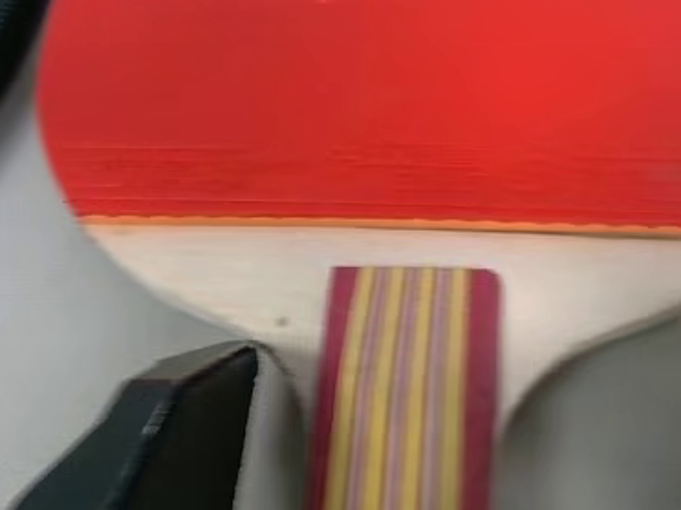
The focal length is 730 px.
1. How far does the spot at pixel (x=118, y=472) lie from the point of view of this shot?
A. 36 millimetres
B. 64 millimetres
B
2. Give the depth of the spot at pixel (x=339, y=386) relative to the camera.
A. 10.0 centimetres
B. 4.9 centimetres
A
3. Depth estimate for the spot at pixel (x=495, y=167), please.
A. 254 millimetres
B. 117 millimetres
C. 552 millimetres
B
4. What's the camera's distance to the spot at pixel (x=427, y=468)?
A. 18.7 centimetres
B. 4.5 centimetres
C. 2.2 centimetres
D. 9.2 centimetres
D
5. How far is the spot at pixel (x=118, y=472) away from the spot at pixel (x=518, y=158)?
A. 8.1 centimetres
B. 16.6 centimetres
A
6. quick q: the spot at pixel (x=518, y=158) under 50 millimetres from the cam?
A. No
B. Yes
A
